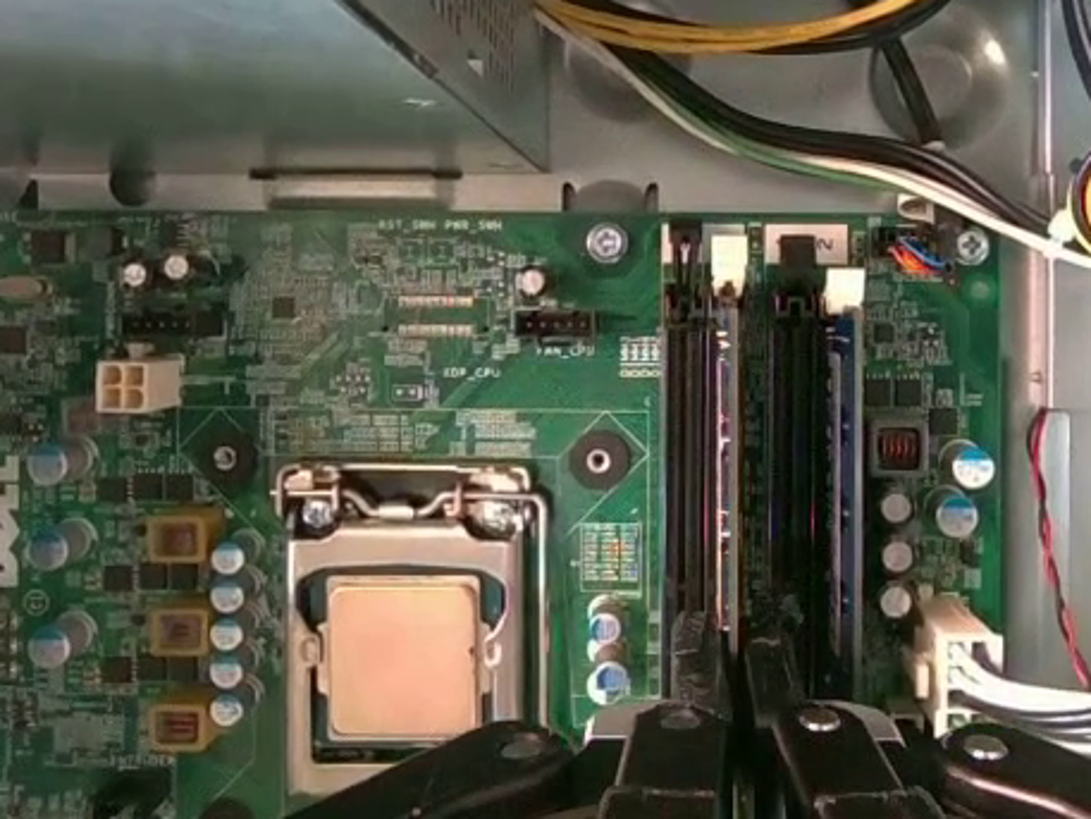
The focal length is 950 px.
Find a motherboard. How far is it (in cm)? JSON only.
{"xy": [297, 497], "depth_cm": 18.5}
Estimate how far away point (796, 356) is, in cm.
17.7
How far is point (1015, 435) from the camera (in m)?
0.195
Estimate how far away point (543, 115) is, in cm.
18.9
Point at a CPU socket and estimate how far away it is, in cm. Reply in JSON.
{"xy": [418, 593], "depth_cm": 18.3}
